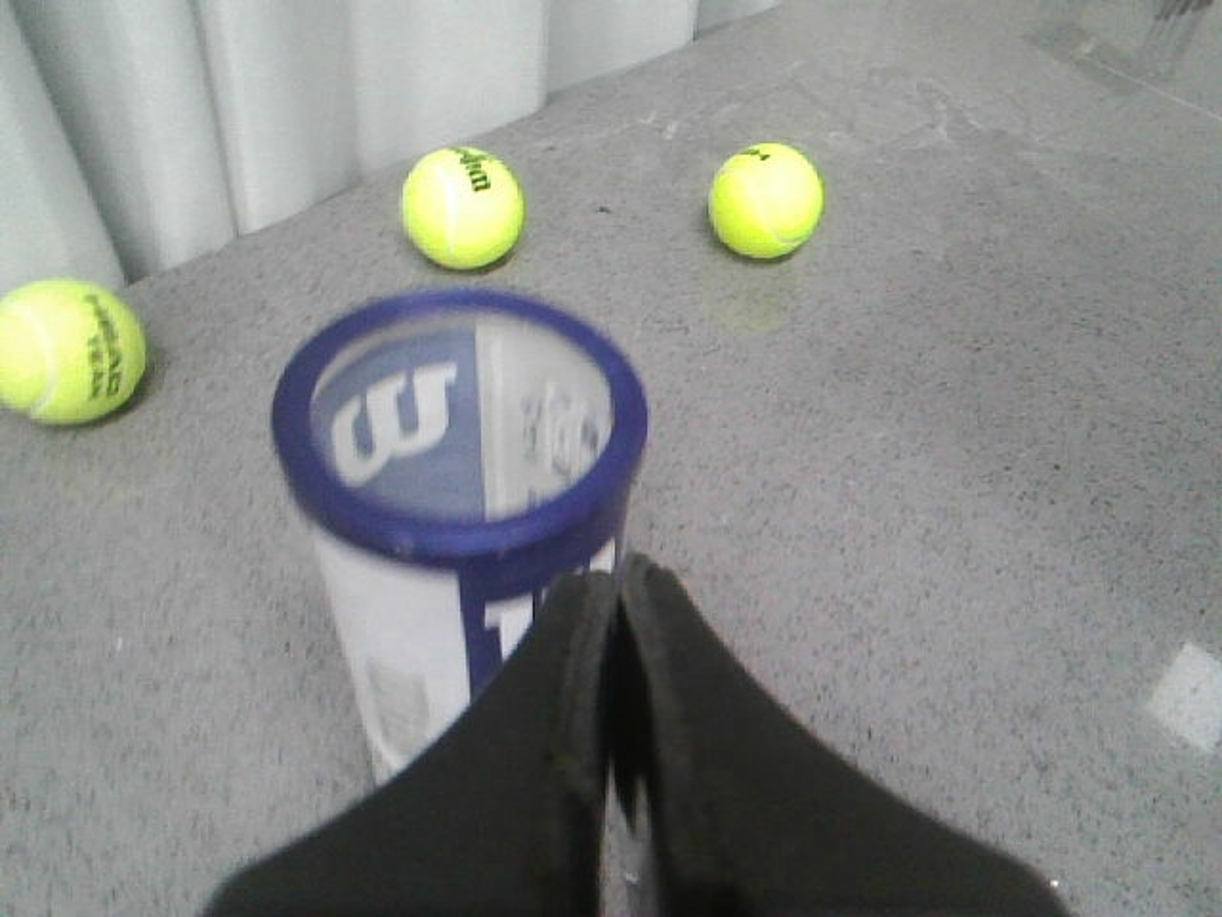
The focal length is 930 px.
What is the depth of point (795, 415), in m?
0.494
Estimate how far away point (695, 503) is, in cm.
45.1
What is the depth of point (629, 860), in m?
0.094
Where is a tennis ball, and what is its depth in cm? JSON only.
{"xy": [69, 339], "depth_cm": 40.8}
